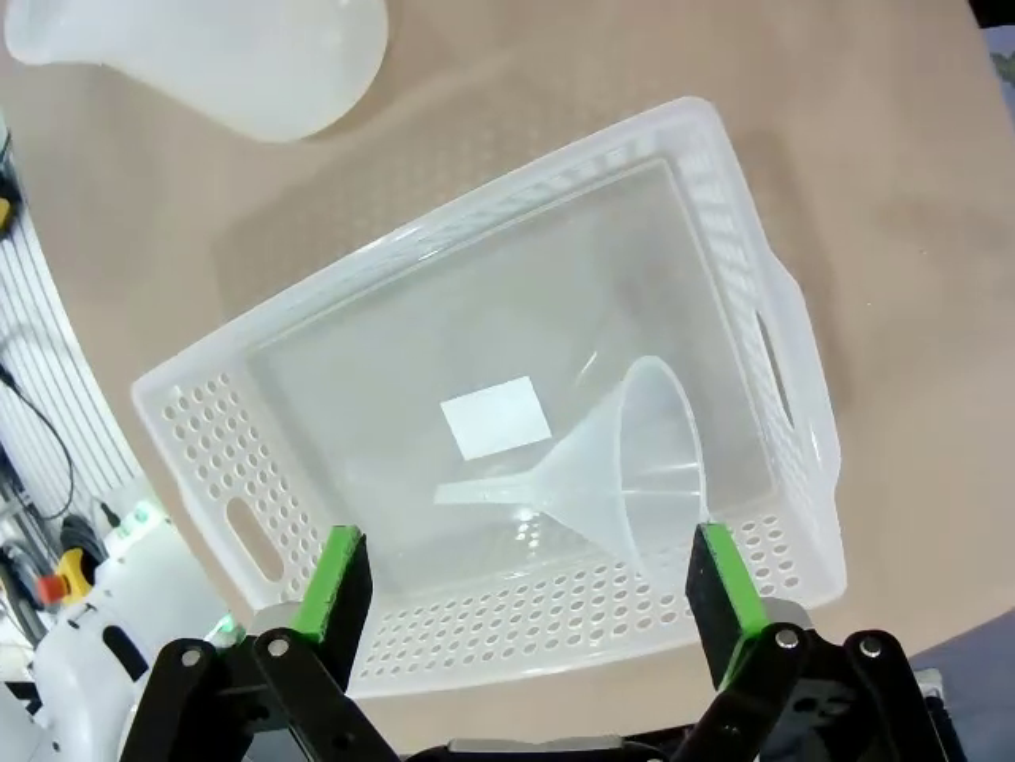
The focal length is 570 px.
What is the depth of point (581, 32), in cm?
22.5
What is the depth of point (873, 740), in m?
0.068
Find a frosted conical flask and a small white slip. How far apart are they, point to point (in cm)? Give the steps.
Frosted conical flask: at (240, 54), depth ≈ 24.8 cm
Small white slip: at (495, 419), depth ≈ 30.0 cm
Difference in the image plane ≈ 24.0 cm
Depth difference = 30.0 − 24.8 = 5.2 cm
Distance = √(difference in the image plane² + depth difference²) = √(24.0² + 5.2²) = 24.6 cm
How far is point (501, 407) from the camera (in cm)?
29.7
